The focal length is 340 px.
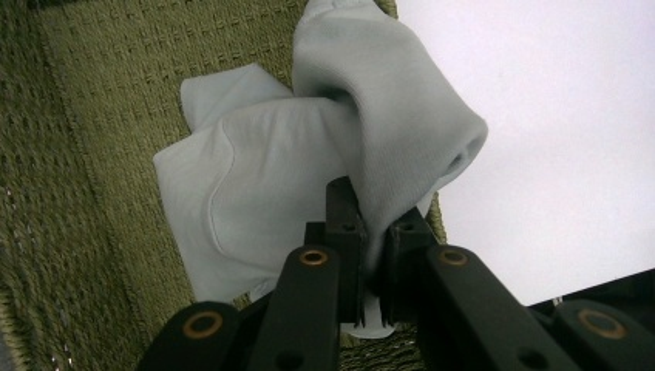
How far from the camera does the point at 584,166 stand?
1.072ft

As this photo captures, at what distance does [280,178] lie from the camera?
0.157m

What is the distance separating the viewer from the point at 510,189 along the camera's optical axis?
0.322 meters

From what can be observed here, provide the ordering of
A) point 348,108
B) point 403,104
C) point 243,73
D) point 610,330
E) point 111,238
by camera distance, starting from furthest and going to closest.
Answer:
point 111,238
point 243,73
point 348,108
point 403,104
point 610,330

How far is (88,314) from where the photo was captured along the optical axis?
0.236 m

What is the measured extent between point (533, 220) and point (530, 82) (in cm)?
13.3

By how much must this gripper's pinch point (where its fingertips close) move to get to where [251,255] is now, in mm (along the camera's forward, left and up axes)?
(53, 48, -28)

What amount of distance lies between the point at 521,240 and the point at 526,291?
2.10 inches

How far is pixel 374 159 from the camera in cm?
9.6

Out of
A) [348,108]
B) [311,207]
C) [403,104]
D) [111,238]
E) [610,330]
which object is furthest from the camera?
[111,238]

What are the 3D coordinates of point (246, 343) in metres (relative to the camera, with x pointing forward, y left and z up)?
(0.061, 0.015, -0.029)

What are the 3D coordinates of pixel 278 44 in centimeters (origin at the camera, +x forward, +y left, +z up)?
(28.1, 4.0, 11.9)

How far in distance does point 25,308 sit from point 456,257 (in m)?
0.238

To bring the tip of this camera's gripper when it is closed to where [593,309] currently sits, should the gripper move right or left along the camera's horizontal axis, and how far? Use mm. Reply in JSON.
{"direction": "right", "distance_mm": 37}

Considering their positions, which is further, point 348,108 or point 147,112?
point 147,112

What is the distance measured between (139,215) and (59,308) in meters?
0.090

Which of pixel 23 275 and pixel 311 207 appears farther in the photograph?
pixel 23 275

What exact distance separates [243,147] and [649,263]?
0.425 m

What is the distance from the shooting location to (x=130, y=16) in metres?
0.270

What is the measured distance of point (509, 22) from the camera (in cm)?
30.7

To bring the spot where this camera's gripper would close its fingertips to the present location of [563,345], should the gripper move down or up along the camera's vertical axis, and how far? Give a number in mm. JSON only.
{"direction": "down", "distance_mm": 21}

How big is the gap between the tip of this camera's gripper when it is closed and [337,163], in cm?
2.8

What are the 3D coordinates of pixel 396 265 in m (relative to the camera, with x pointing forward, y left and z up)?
(0.082, -0.017, -0.020)

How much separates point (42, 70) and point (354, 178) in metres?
0.286

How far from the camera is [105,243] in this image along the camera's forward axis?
0.276 meters

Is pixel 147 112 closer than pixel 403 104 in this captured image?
No

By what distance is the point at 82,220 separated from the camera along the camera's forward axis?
0.255m
